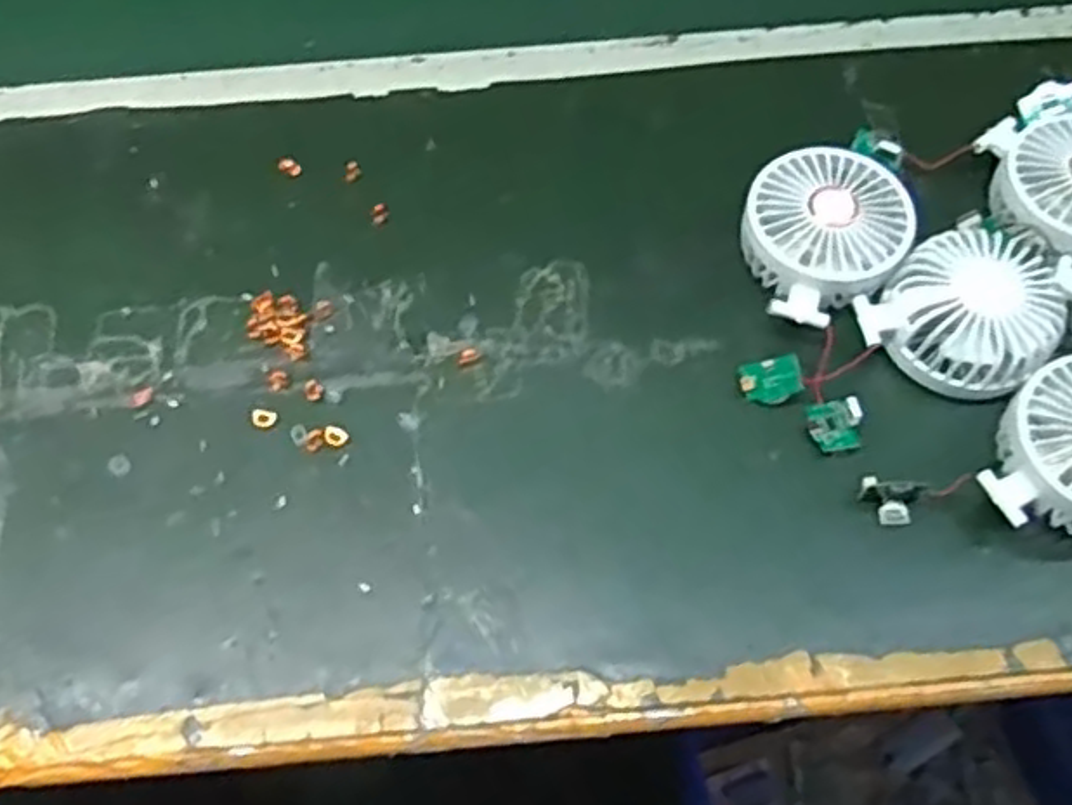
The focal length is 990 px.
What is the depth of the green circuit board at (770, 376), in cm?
53.3
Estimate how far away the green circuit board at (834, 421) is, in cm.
52.6
